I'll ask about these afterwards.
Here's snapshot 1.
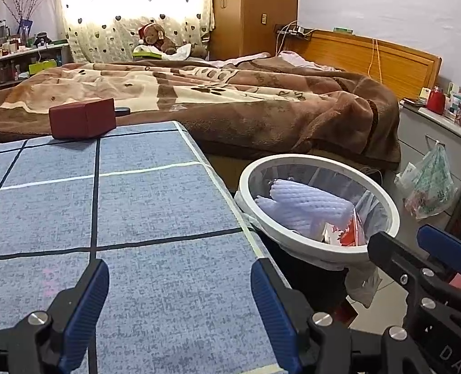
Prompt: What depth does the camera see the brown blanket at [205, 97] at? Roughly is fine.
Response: Roughly 39 in.

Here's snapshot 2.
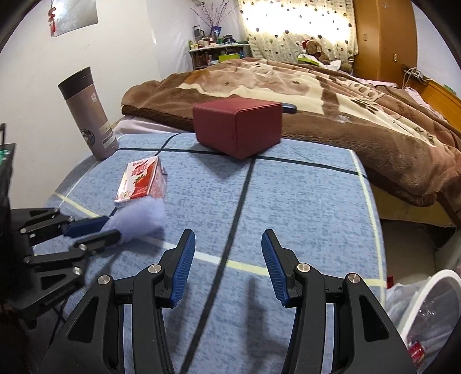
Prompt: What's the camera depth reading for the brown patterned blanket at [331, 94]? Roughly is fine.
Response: Depth: 22 in.

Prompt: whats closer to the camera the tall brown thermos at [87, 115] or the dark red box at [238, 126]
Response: Should be the dark red box.

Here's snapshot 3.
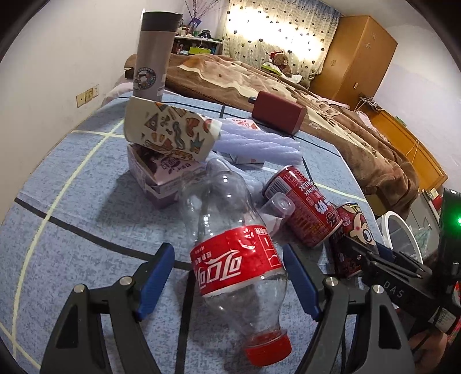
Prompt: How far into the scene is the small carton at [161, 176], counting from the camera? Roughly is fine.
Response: Depth: 6 in.

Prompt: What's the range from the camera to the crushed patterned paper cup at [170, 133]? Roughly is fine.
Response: Maybe 5 in.

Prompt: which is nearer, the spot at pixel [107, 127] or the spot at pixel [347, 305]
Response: That's the spot at pixel [347, 305].

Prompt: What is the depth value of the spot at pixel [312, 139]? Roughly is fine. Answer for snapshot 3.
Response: Approximately 15 in.

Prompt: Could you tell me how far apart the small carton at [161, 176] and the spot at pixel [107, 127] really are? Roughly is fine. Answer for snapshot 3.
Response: Somewhere around 7 in.

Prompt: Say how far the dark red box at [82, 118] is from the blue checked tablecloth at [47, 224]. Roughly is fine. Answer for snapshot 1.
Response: Estimated: 10 in.

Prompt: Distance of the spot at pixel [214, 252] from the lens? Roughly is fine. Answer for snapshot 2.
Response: Somewhere near 6 in.

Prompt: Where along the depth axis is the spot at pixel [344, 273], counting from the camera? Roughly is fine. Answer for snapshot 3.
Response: I'd say 6 in.

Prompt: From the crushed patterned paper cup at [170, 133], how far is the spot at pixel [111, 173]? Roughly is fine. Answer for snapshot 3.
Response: Best guess: 4 in.

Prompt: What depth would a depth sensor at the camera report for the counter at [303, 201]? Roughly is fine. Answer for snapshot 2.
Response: Close to 7 in.

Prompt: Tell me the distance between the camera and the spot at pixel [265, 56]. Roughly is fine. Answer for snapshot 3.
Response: Close to 73 in.

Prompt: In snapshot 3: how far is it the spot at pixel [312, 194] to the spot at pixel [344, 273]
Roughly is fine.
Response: Around 4 in.

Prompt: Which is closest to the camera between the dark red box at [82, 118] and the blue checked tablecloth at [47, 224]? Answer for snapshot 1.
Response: It looks like the blue checked tablecloth is nearer.

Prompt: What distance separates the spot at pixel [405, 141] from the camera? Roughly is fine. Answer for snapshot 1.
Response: The depth is 38 in.

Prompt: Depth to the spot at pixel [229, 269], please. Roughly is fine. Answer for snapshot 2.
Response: I'd say 6 in.

